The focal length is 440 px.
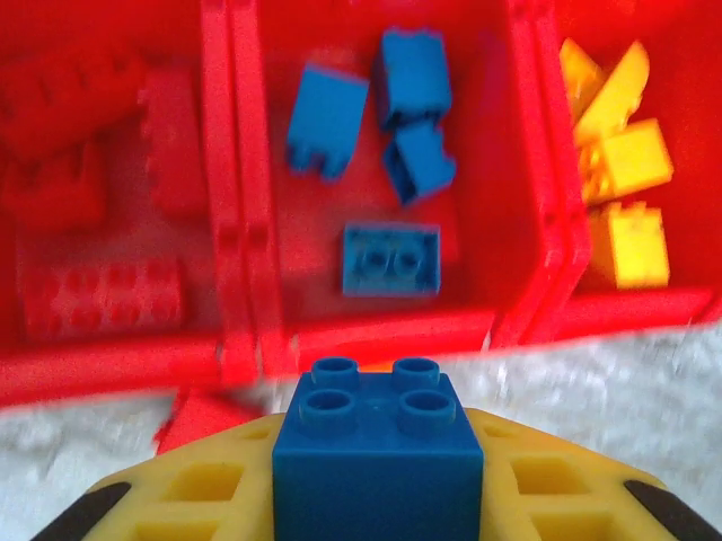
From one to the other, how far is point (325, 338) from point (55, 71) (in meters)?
0.17

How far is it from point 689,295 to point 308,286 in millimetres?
196

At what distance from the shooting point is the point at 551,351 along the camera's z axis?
0.25 metres

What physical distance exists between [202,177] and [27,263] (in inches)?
3.67

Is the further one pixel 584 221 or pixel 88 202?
pixel 88 202

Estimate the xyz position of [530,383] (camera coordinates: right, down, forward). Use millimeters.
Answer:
(93, 64, 249)

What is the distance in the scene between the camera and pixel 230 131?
154 mm

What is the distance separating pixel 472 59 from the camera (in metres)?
0.22

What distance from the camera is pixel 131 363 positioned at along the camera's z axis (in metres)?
0.17

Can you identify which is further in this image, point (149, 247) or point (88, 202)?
point (149, 247)

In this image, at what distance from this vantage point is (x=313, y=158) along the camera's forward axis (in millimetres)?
213

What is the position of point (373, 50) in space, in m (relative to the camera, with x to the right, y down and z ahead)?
(0.004, -0.117, 0.234)

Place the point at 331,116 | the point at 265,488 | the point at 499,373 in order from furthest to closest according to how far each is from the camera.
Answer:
the point at 499,373
the point at 331,116
the point at 265,488

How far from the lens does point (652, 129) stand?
9.50 inches

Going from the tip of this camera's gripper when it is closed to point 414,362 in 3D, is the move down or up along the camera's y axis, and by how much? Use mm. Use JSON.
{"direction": "up", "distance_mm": 17}

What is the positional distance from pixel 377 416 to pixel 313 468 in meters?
0.01

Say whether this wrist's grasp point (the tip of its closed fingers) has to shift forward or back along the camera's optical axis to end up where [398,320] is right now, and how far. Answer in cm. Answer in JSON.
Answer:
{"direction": "forward", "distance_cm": 10.0}

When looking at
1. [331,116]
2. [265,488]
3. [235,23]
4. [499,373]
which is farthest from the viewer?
[499,373]

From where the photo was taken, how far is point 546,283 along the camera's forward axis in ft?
0.59

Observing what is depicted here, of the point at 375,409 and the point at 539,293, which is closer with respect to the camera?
the point at 375,409

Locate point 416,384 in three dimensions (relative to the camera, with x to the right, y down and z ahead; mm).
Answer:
(9, 20, 79)

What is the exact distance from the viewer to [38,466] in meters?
0.20

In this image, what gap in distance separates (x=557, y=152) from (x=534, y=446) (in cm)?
13.8

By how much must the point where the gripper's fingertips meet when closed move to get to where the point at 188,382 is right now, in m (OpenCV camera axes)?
(-0.073, 0.010, 0.086)

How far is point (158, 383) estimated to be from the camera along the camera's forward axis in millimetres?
176

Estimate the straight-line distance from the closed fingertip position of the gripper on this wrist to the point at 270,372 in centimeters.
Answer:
9.6

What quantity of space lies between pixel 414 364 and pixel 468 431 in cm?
1.9
